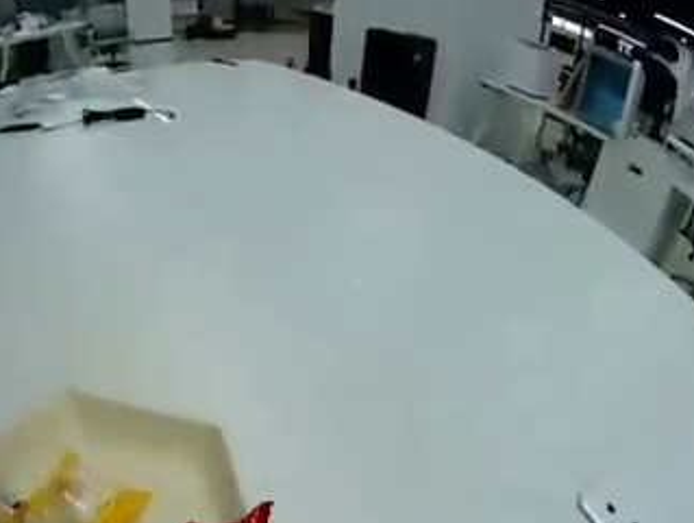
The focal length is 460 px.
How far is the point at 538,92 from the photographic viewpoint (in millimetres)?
2241

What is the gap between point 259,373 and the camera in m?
0.366

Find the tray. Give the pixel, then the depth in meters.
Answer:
(175, 441), 0.276 meters

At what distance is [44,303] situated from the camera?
382mm

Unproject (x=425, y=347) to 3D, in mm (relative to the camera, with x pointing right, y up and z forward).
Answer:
(77, -79, 433)

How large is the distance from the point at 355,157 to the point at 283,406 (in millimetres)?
570

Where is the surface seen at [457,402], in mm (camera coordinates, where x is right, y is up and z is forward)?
(101, -117, 382)

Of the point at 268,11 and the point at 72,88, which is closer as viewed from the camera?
the point at 72,88

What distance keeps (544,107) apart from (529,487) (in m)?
2.234

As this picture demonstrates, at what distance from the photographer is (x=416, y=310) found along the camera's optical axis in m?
0.479

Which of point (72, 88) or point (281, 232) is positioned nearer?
point (281, 232)

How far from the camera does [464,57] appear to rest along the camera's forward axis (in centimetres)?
248.5

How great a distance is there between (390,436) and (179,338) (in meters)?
0.200

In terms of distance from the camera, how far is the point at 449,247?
607 mm

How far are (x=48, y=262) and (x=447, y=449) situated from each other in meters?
0.452

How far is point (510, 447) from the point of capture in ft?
1.149

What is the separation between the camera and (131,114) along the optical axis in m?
0.891

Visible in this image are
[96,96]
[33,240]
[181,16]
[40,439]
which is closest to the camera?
[40,439]
